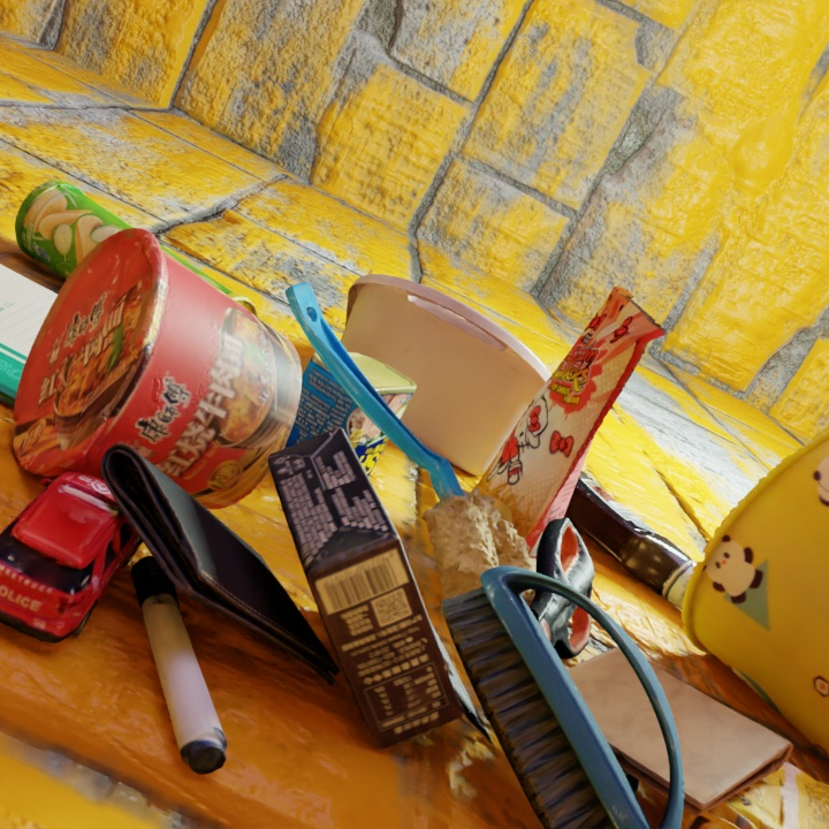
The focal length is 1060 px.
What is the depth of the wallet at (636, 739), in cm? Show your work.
Edge pixels: (569, 668), (762, 776)
Physical span across the line of sight ≈ 11.0 cm
Apparent span = √((762 - 569)² + (776 - 668)²) = 221 px
Depth = focal length · physical span / apparent span = 1060 · 11.0 / 221 = 52.8 cm
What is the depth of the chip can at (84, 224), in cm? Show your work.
Edge pixels: (50, 181), (252, 310)
Physical span across the line of sight ≈ 19.4 cm
Apparent span = √((252 - 50)² + (310 - 181)²) = 240 px
Depth = focal length · physical span / apparent span = 1060 · 19.4 / 240 = 85.7 cm
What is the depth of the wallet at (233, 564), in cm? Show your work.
Edge pixels: (101, 464), (338, 672)
Physical span across the line of sight ≈ 14.4 cm
Apparent span = √((338 - 101)² + (672 - 464)²) = 315 px
Depth = focal length · physical span / apparent span = 1060 · 14.4 / 315 = 48.5 cm
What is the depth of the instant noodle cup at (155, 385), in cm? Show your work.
Edge pixels: (42, 324), (284, 445)
Physical span across the line of sight ≈ 14.7 cm
Apparent span = √((284 - 42)² + (445 - 324)²) = 271 px
Depth = focal length · physical span / apparent span = 1060 · 14.7 / 271 = 57.5 cm
